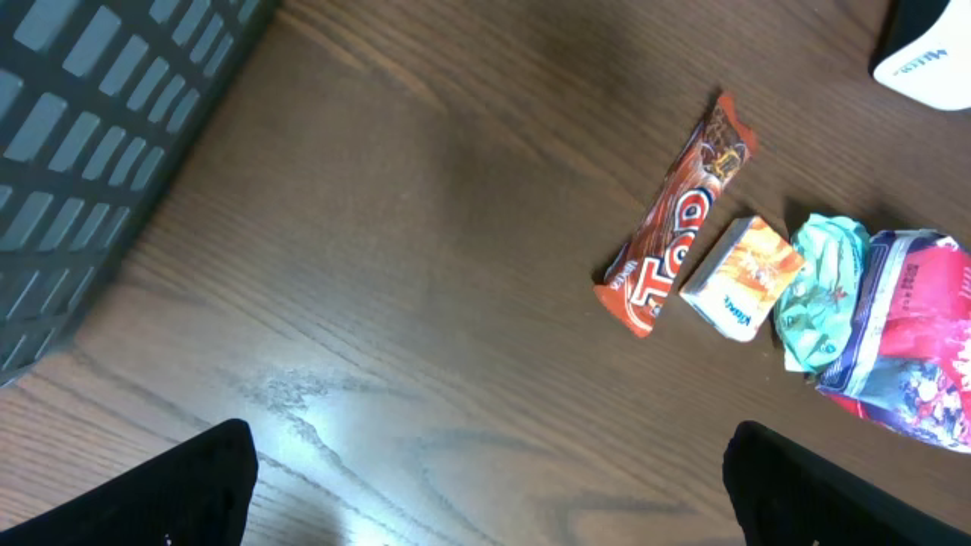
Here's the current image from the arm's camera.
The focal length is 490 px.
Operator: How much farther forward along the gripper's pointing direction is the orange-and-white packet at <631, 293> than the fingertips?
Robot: 221 mm
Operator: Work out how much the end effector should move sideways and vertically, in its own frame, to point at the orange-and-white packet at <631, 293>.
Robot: 96 mm to the right, 85 mm down
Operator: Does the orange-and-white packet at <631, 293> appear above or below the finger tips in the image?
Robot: above
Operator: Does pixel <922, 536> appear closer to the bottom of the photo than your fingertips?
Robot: yes
